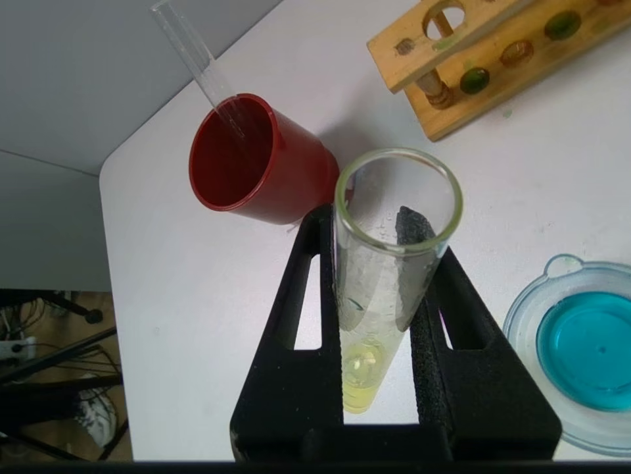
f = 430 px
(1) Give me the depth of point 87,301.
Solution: It's 198.1 centimetres away.
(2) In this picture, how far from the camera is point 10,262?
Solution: Looks like 73.2 centimetres.
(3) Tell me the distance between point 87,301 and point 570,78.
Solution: The distance is about 213.8 centimetres.
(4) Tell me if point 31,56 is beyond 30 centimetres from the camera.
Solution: Yes
